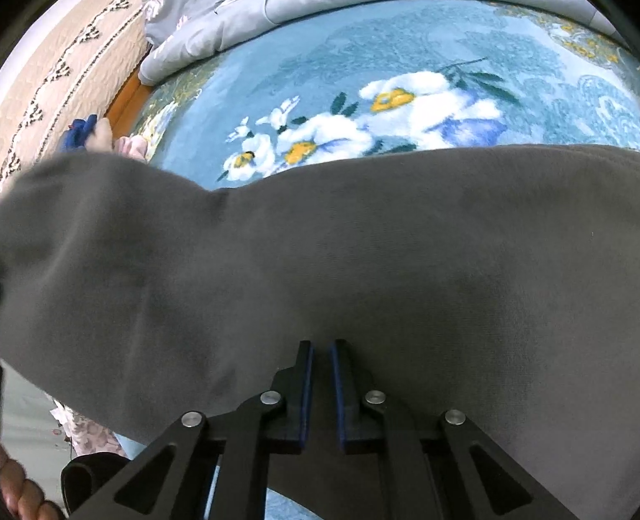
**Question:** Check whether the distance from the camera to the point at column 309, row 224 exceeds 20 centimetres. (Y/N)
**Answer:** N

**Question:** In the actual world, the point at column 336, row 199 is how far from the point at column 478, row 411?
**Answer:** 12.4 centimetres

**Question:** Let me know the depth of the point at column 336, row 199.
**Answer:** 13.4 centimetres

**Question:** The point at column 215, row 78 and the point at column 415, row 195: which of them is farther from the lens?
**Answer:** the point at column 215, row 78

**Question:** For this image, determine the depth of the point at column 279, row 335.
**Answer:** 12.5 centimetres

